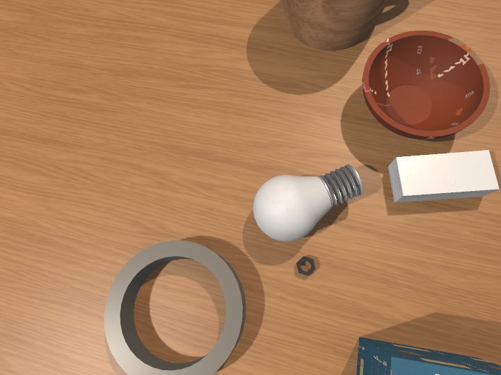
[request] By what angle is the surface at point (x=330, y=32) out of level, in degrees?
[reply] 86 deg
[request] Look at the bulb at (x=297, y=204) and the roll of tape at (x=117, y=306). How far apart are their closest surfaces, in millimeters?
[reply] 35 mm
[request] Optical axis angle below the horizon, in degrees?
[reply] 73 deg
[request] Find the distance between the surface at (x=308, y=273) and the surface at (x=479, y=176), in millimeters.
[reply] 144 mm
